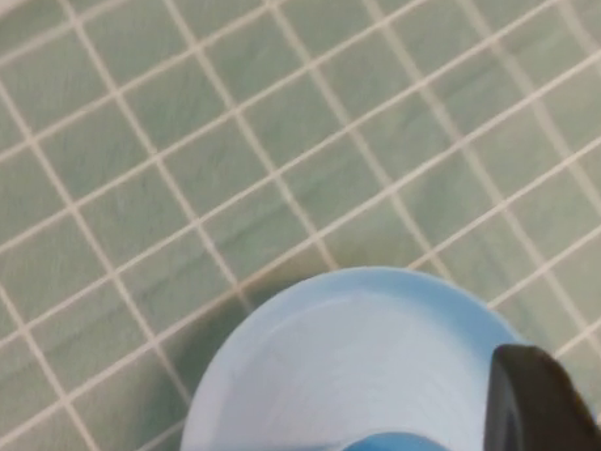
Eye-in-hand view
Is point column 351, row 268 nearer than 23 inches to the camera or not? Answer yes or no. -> Yes.
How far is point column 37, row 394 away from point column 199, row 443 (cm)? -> I get 7.9 centimetres.
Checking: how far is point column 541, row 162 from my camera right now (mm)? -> I'd say 439 millimetres.
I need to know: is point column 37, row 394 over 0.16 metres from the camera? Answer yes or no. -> Yes.
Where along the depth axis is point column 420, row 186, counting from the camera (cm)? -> Looks like 42.5 centimetres.
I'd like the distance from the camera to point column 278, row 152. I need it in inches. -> It's roughly 16.4 inches from the lens.
